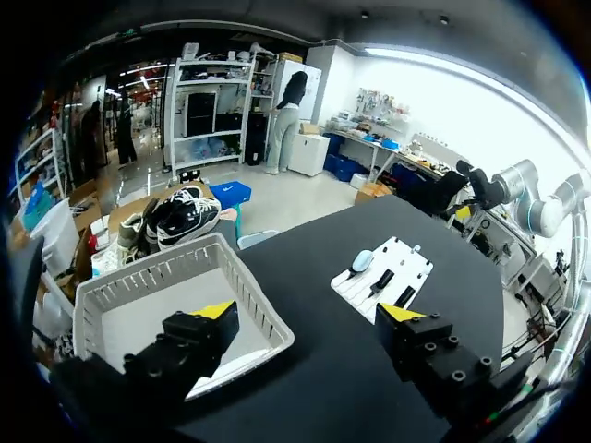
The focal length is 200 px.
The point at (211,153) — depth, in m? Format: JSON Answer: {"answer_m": 2.653}
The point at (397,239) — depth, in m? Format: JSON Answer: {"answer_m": 0.543}
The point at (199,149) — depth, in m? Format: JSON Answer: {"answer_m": 2.501}
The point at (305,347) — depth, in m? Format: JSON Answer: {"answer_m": 0.275}
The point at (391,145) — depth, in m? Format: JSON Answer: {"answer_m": 2.631}
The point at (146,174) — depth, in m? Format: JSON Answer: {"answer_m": 2.238}
